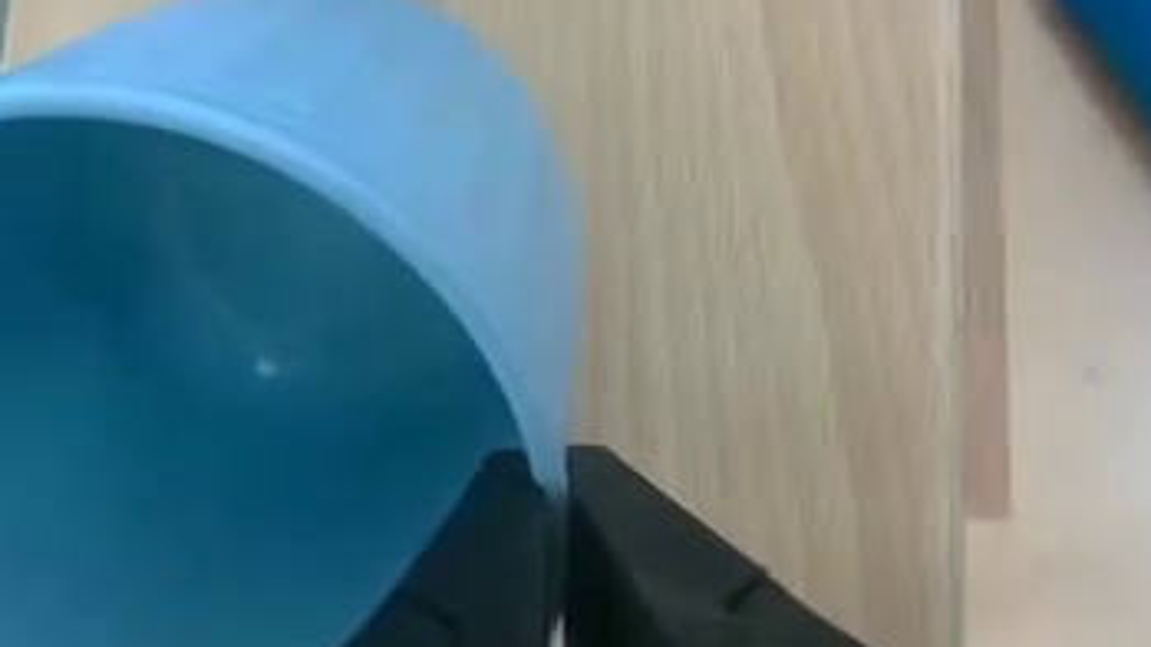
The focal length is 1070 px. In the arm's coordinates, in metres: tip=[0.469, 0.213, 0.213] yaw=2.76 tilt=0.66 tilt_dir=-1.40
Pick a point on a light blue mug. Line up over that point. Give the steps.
Light blue mug: at (123, 335)
Going straight down, the gripper lands at: (658, 497)
Offset right in the image ≈ -0.073 m
Offset up in the image ≈ 0.024 m
Image right, in the arm's axes = (cos(yaw), sin(yaw)) = (cos(2.76), sin(2.76)) = (-0.928, 0.372)
Image up, in the arm's axes = (-sin(yaw), cos(yaw)) = (-0.372, -0.928)
Move = offset right * image right + offset up * image up = -0.073 * (-0.928, 0.372) + 0.024 * (-0.372, -0.928) = (0.059, -0.049) m
Goal = tip + move = (0.469, 0.213) + (0.059, -0.049) = (0.528, 0.164) m
Distance to move = sqrt(0.059^2 + (-0.049)^2) = 0.077 m
Already lined up (within 0.02 m)? 0.077 >= 0.02, so no
